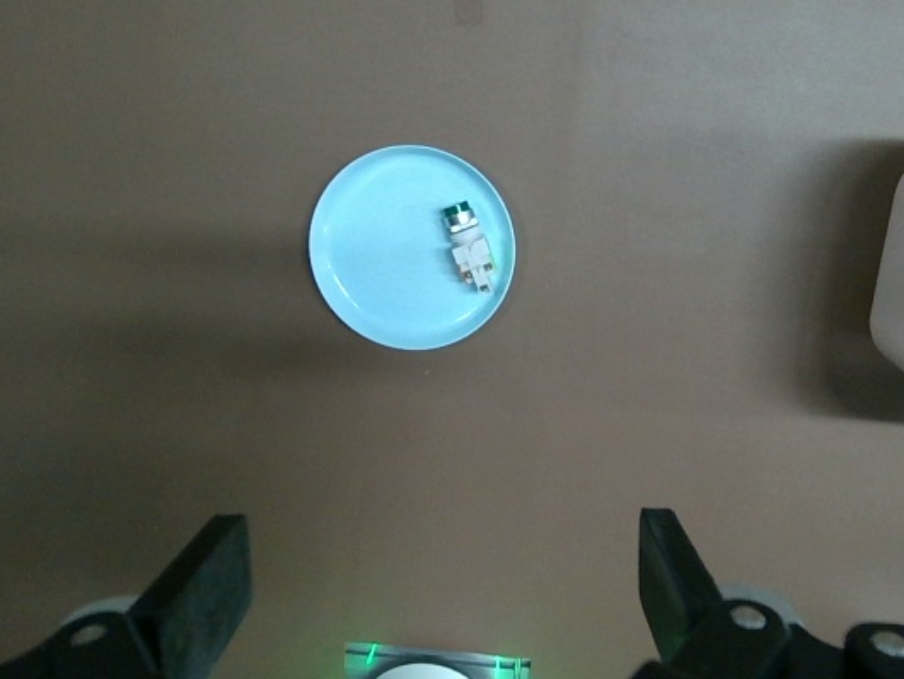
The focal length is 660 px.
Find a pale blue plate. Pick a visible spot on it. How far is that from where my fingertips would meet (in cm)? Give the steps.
Where the fingertips would meet: pixel (448, 527), depth ≈ 16.4 cm
Pale blue plate: pixel (384, 268), depth ≈ 60.4 cm
Ahead = object depth − fingertip depth = 60.4 − 16.4 = 44.0 cm
Right of the fingertips ≈ -8.6 cm
Down from the fingertips ≈ -7.0 cm
Distance = √(ahead² + right² + down²) = √(44.0² + (-8.6)² + (-7.0)²) = 45.4 cm
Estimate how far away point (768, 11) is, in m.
0.55
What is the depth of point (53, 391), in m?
0.65
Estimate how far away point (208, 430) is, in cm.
65.1
